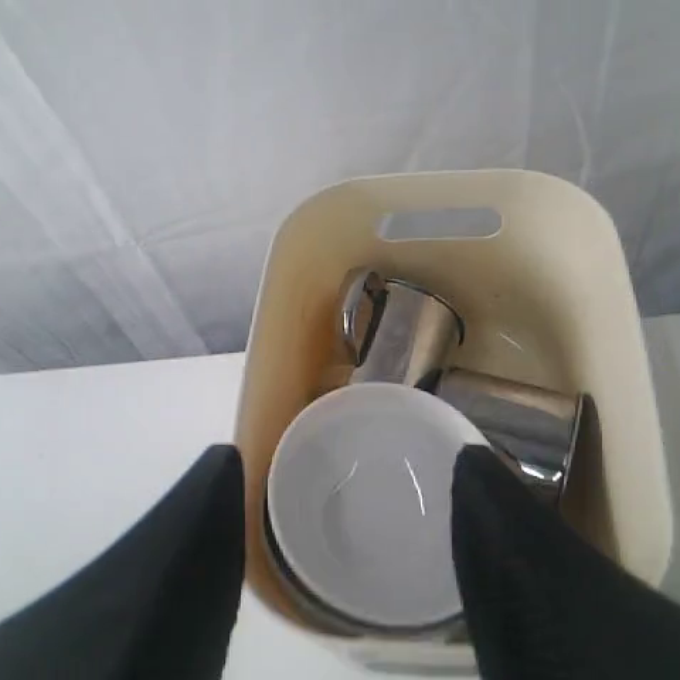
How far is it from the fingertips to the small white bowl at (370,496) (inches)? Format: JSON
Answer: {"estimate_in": 8.1}
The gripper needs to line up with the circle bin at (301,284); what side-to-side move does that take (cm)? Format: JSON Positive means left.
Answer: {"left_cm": 2.3}
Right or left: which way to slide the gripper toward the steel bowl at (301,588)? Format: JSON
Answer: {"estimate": "left"}
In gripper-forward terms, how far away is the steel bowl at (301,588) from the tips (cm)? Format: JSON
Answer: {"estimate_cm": 12.8}
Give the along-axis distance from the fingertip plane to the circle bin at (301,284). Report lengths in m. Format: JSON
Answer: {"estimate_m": 0.266}
